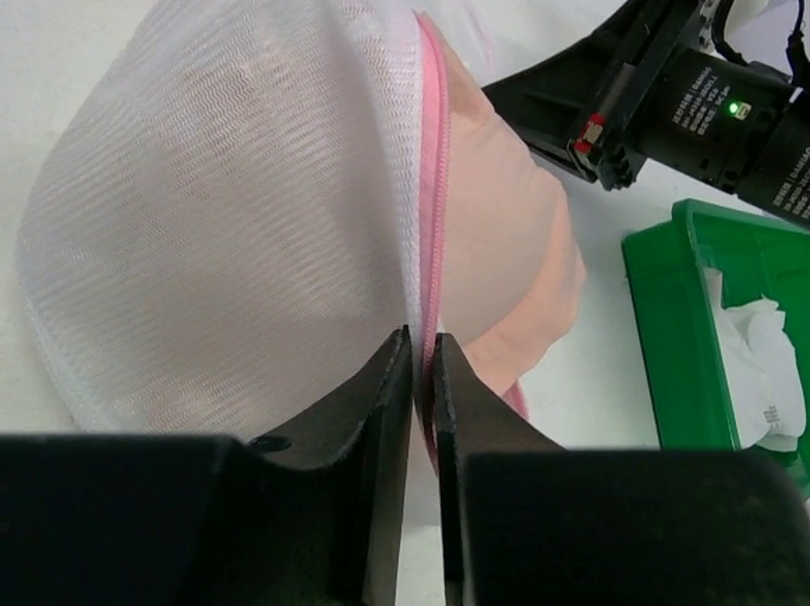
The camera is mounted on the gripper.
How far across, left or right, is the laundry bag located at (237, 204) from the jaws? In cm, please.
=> left: 4.9 centimetres
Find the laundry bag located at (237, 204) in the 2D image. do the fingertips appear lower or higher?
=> lower
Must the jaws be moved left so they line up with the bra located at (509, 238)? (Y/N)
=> N
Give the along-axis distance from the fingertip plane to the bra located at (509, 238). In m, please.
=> about 0.046 metres
